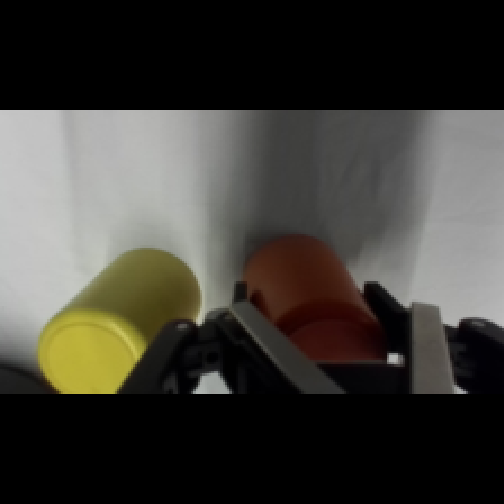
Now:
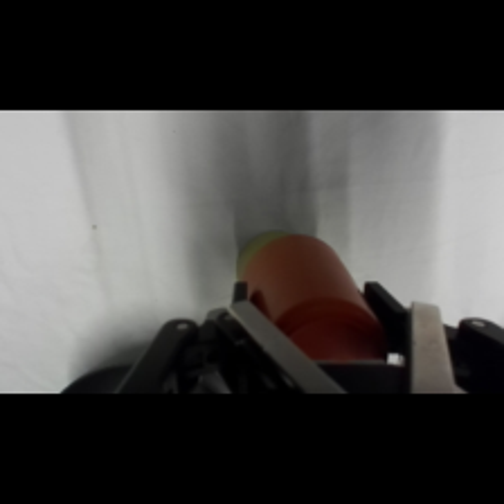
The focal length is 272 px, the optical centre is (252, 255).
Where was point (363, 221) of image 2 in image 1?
hidden
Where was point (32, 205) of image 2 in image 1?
out of view
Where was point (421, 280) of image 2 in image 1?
hidden
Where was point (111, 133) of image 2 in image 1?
out of view
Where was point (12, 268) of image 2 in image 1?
out of view
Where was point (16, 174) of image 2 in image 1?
out of view
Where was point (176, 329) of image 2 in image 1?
on the gripper
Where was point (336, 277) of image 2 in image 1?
on the gripper
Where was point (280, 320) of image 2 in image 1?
on the gripper
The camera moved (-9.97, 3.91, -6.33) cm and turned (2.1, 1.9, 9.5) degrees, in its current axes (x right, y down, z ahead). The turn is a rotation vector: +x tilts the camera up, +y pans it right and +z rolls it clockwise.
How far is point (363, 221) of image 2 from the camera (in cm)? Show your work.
Match in image 1: hidden, so can't triangulate
Estimated depth: about 26.1 cm
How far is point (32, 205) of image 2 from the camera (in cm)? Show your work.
Match in image 1: out of view, so can't triangulate
Estimated depth: about 24.5 cm
